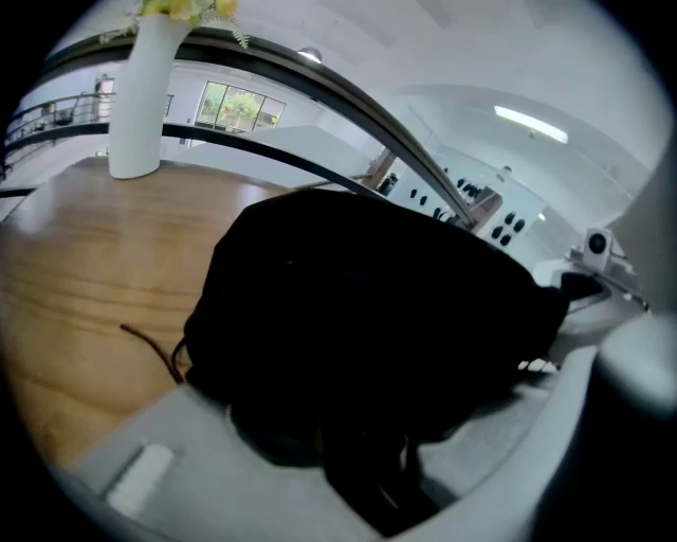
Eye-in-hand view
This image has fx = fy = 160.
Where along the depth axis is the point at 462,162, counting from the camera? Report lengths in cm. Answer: 270.7 cm
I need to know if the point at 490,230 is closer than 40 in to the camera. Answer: No
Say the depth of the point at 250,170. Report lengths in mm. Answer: 1264 mm
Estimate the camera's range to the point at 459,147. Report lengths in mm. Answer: 2666 mm
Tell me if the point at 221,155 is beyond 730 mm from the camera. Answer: Yes
